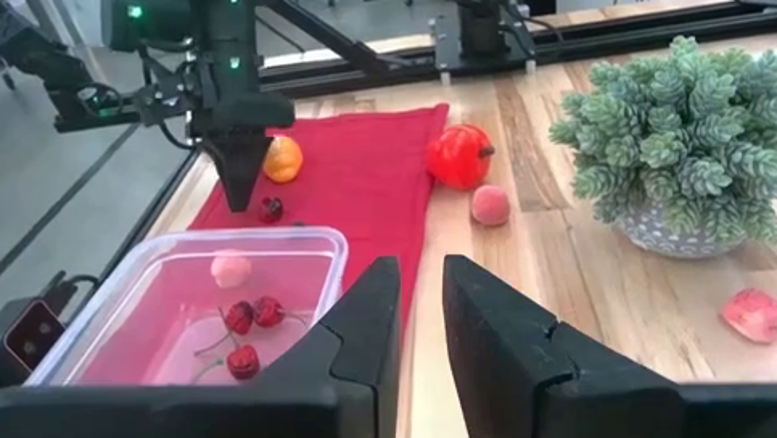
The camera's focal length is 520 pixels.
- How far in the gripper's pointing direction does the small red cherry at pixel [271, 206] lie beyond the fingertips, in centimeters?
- 35.9 cm along the approach axis.
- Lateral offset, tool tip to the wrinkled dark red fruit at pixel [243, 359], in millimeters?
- From here, 96 mm to the left.
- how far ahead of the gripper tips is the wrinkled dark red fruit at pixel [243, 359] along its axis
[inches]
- Approx. 7.4 in.
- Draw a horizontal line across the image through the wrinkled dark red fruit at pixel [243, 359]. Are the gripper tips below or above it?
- In the image, the gripper tips are above the wrinkled dark red fruit at pixel [243, 359].
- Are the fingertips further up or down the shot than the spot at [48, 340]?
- In the shot, the fingertips appear further up.
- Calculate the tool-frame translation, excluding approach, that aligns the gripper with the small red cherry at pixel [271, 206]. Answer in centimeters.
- Move the gripper 10.6 cm to the left and 13.8 cm down.
